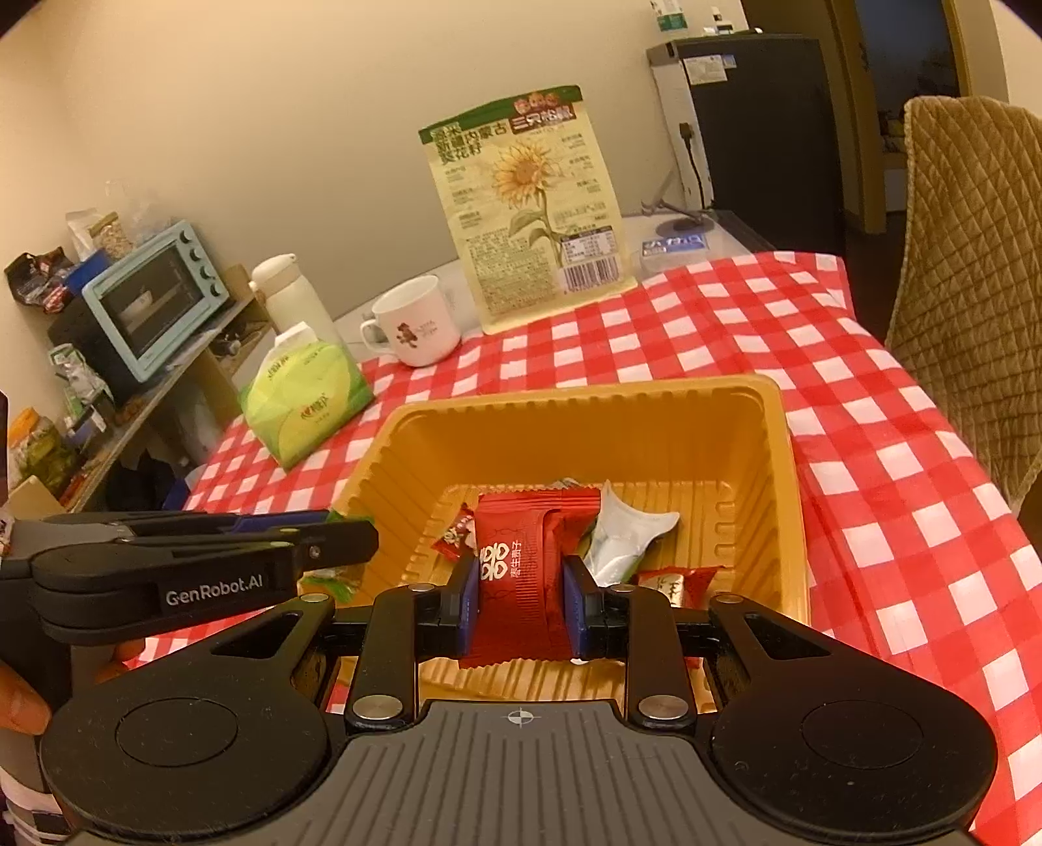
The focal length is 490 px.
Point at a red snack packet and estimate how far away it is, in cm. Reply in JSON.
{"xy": [521, 573], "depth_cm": 13.4}
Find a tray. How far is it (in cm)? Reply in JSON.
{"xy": [585, 416], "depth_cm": 31.1}
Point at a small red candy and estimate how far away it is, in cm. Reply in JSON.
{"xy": [456, 537], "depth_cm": 31.5}
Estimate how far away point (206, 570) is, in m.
0.11
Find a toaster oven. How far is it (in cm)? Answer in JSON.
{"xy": [150, 299], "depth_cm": 93.9}
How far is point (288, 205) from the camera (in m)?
1.09
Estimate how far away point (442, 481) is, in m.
0.38
